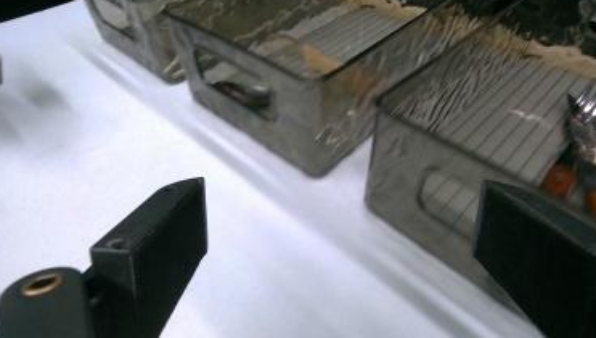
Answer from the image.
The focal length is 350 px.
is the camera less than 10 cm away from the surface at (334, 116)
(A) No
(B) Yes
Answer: (A)
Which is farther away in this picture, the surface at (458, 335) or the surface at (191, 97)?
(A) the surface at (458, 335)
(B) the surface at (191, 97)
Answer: (B)
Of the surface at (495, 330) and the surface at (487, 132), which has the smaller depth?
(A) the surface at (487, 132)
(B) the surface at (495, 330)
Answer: (B)
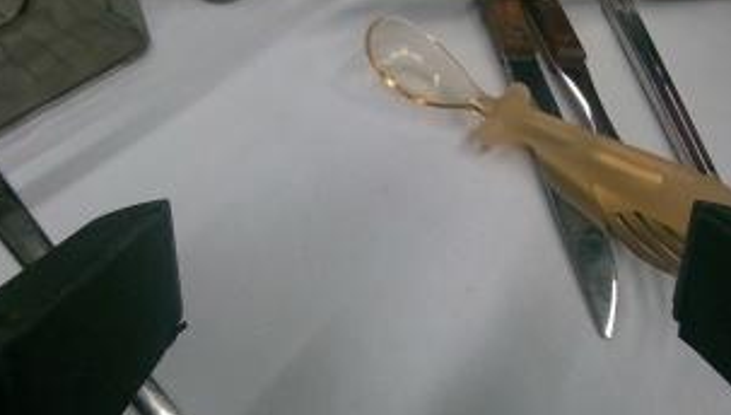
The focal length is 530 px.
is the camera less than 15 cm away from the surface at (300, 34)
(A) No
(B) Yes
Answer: (A)
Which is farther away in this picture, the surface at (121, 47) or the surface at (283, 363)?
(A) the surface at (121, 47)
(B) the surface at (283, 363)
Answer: (A)
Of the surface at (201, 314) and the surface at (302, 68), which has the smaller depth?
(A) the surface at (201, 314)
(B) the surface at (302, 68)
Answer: (A)
